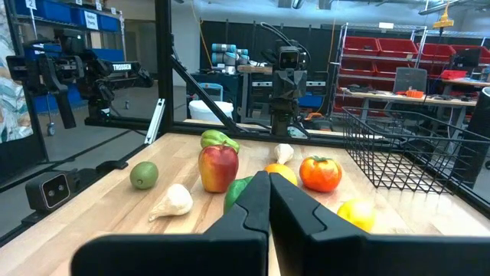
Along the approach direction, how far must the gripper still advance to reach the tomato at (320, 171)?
About 0.324 m.
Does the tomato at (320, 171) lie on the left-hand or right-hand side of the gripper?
right
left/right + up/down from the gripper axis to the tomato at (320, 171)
0.129 m to the right, 0.167 m down.
